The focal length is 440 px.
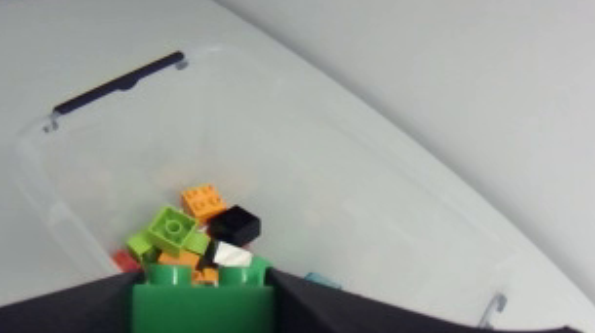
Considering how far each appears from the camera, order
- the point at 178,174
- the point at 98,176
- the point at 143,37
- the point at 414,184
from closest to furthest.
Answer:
1. the point at 414,184
2. the point at 98,176
3. the point at 178,174
4. the point at 143,37

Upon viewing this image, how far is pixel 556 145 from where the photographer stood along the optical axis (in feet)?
1.507

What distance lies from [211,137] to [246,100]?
5.7cm

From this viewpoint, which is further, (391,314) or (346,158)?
(346,158)

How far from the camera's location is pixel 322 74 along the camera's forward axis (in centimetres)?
66.0

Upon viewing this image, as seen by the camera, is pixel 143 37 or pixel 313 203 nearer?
pixel 313 203

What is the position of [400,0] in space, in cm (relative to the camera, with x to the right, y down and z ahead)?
(13.9, -20.8, 53.1)

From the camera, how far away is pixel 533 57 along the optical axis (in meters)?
0.439

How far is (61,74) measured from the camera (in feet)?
1.787

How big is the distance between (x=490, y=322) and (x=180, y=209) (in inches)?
11.35

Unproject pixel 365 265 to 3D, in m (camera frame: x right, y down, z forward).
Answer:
(0.053, 0.074, 0.329)

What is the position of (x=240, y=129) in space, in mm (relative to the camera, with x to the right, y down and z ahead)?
(-45, -30, 354)

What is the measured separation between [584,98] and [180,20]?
2.008ft

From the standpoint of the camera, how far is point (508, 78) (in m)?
0.474

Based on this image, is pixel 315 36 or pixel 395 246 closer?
pixel 395 246

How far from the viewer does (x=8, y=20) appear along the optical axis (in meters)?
0.620

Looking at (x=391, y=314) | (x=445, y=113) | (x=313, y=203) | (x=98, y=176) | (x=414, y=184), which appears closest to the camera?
(x=391, y=314)

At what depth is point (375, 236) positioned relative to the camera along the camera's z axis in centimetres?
31.3

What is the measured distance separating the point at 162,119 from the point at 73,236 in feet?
0.486

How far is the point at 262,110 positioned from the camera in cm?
33.4

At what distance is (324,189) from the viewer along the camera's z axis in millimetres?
327

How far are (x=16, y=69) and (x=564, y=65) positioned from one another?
70.9cm

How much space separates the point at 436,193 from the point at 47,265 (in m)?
0.335
